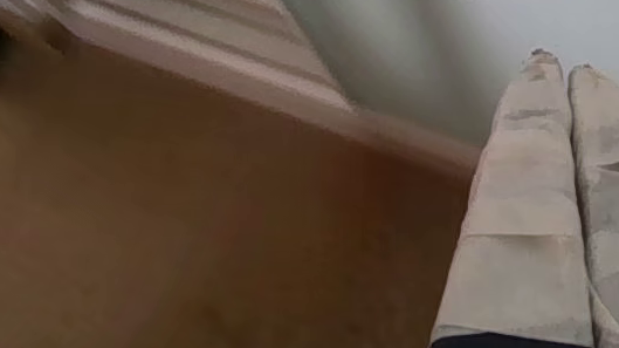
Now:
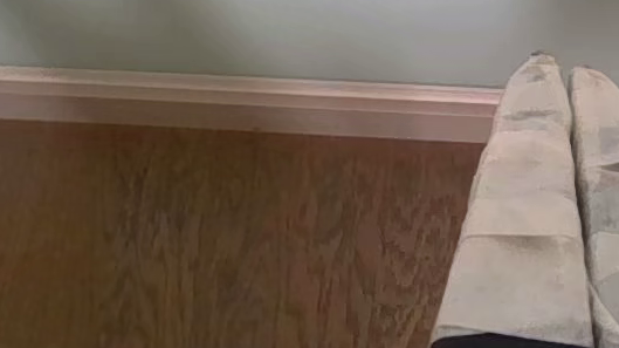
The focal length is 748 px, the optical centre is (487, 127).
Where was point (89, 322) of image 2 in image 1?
[338, 316]
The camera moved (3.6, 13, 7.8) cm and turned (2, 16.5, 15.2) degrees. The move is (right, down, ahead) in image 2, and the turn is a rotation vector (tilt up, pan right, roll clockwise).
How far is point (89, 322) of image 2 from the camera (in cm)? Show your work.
In image 1: (338, 316)
Lens distortion: small
With the camera's turn undone = (338, 316) rotated by (-2, -16.5, -15.2) degrees = (161, 430)
Shift in y = 430 - 322 = 108 px
Pixels from centre = 430 - 127 = 303 px
Depth = (focal length * move down - pixels from centre * move ahead) / shift = (748 * 13 - 303 * 7.8) / 108 = (9724 - 2363.4) / 108 = 7360.6 / 108 = 68.2 cm
